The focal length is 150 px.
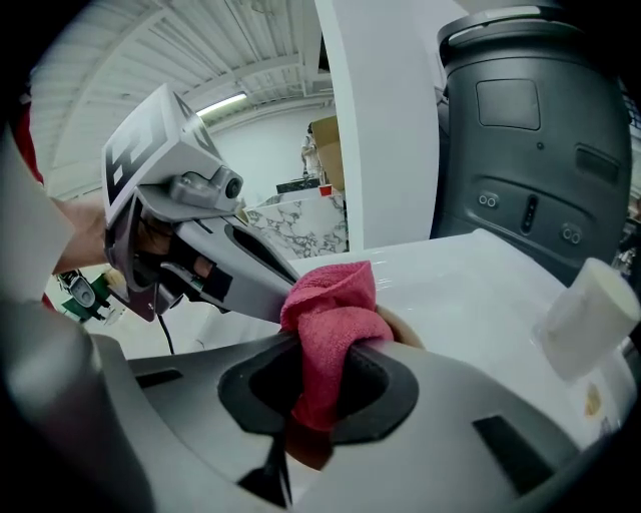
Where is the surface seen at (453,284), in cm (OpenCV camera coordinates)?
(18.3, 4.1, 17.1)

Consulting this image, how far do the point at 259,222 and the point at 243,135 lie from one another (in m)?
3.62

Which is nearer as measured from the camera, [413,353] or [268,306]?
[413,353]

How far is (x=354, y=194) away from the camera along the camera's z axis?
17.76 inches

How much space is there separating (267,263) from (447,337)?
0.22 metres

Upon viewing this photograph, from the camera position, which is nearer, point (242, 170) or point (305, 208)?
point (305, 208)

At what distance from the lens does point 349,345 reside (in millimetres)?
74

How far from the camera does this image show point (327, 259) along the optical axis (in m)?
0.22

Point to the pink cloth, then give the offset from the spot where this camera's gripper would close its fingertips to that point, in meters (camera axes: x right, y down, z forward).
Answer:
(331, 310), offset (0.012, -0.020, -0.019)

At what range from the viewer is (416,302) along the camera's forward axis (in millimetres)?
181

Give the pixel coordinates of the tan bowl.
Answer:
[404, 328]

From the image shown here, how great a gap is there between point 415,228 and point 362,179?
0.24m

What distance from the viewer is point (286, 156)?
304.3 centimetres

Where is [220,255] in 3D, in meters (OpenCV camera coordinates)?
(-0.054, 0.001, 0.071)

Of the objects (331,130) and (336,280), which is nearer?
(336,280)

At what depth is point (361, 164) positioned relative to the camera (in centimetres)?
33.4

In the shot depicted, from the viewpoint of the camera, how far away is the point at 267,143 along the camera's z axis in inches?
112.91

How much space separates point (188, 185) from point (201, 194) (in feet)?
0.04

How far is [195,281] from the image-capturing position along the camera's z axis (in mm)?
75
